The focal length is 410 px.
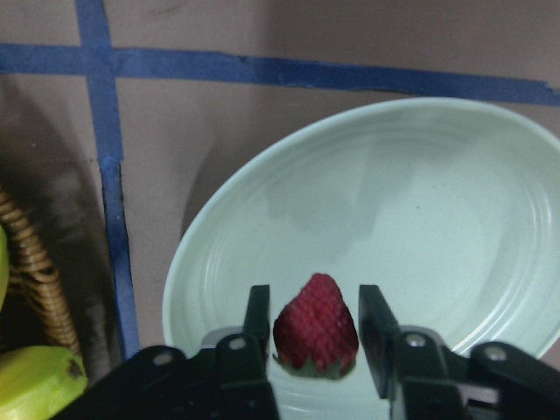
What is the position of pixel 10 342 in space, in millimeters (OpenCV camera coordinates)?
(-108, 52, 158)

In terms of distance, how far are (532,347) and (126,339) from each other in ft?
0.70

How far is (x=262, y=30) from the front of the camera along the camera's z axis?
142 mm

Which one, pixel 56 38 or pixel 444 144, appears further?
pixel 444 144

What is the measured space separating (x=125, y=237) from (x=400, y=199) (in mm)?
120

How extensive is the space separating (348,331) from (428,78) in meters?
0.10

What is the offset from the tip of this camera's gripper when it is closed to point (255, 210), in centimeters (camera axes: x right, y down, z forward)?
(-2.4, -3.8, 0.1)

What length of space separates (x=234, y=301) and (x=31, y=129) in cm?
10.8

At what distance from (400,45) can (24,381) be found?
176 millimetres

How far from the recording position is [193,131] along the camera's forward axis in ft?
0.52

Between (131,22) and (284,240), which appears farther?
(284,240)

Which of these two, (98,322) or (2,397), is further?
(98,322)

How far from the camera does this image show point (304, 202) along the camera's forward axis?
16.8cm

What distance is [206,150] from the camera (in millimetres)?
161

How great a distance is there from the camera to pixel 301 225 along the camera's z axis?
0.18 metres

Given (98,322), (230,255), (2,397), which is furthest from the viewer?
(98,322)

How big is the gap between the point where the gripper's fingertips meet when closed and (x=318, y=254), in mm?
33

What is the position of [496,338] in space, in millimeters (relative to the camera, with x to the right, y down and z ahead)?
(114, 70, 222)

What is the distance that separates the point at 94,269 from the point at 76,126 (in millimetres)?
67

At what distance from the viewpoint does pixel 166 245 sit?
0.18 metres

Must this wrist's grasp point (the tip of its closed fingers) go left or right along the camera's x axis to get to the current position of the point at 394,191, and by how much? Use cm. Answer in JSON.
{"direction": "right", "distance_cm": 3.4}

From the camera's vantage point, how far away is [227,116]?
15.6 centimetres

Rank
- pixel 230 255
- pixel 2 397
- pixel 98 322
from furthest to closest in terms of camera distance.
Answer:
pixel 98 322
pixel 230 255
pixel 2 397

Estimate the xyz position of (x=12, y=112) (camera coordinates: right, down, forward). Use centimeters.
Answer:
(-9.9, -3.5, 14.6)

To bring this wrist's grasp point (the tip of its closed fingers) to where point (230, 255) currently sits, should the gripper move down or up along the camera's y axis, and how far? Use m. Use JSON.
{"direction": "up", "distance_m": 0.019}

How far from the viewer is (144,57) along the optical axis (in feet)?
0.47

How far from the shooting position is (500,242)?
196 mm
